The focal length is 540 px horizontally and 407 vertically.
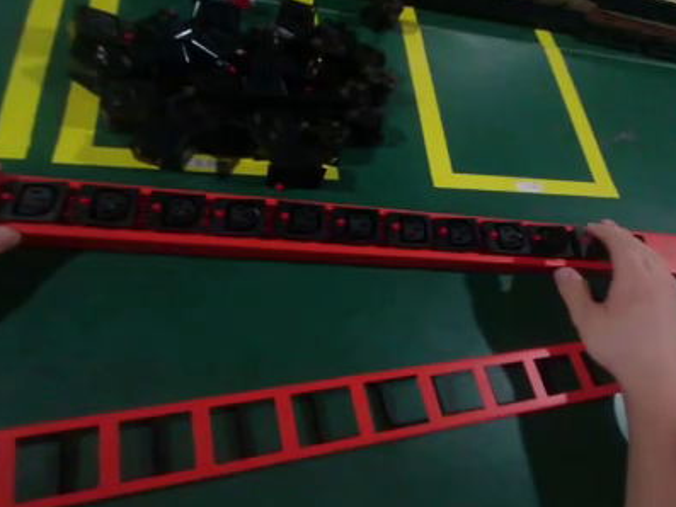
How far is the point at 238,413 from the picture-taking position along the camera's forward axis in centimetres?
33.5

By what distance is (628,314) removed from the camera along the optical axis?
13.34 inches

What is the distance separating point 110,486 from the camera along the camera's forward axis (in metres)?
0.28

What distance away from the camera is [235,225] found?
1.171 feet

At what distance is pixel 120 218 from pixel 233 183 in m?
0.09

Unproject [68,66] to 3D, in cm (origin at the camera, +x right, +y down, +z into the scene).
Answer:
(-19.7, -18.7, 42.4)

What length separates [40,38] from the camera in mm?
435

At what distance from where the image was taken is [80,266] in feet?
1.13

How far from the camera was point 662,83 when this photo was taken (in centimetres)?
61.2

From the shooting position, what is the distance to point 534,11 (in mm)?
571

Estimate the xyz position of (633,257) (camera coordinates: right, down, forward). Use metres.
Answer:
(0.203, 0.003, 0.347)

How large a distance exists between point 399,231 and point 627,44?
49.1cm

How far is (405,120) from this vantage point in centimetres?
47.5

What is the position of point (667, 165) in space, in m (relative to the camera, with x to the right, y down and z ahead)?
(0.350, -0.124, 0.529)
